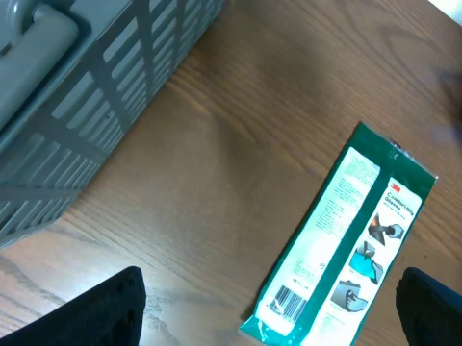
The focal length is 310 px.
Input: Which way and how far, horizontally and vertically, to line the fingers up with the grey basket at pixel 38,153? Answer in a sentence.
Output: Move 111mm to the left and 16mm up to align with the grey basket at pixel 38,153.
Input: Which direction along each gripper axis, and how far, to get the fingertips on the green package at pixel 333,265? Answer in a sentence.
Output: The fingertips will meet the green package at pixel 333,265 after a gripper-frame move of 74mm to the right, 196mm down and 222mm forward.
